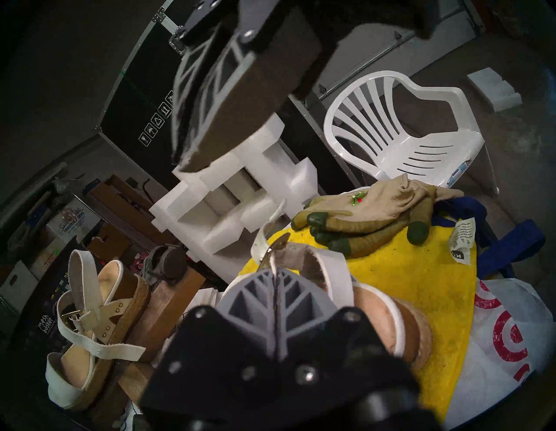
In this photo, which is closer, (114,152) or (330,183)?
(330,183)

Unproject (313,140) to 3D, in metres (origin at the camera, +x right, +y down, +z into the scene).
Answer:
(0.186, -0.366, 1.043)

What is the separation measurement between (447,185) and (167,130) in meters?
1.367

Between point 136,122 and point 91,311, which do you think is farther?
point 136,122

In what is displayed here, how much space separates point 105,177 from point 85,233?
1.113 metres

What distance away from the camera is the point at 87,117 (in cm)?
241.8

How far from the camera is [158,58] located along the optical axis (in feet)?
2.910

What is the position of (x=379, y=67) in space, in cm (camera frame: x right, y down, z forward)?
(132.9, -190.8, 246.7)

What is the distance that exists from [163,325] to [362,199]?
0.325 metres

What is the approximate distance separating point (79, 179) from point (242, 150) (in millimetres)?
2531

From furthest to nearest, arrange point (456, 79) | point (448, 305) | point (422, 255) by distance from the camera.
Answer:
point (456, 79)
point (422, 255)
point (448, 305)

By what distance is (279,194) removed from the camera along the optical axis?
86.6 cm

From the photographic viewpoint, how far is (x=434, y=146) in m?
0.888

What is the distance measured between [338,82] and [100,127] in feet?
8.966

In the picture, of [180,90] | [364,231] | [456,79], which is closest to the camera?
[180,90]

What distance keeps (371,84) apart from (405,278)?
3.568 feet

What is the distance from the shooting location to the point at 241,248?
4.266 feet

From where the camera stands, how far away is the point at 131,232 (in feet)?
6.903

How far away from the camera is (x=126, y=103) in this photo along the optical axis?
1042 millimetres

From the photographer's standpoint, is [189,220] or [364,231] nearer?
[364,231]

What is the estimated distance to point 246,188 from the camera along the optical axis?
3.752 feet

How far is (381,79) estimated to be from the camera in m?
0.961

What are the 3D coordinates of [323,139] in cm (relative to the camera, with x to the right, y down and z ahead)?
(23.3, -36.9, 103.1)
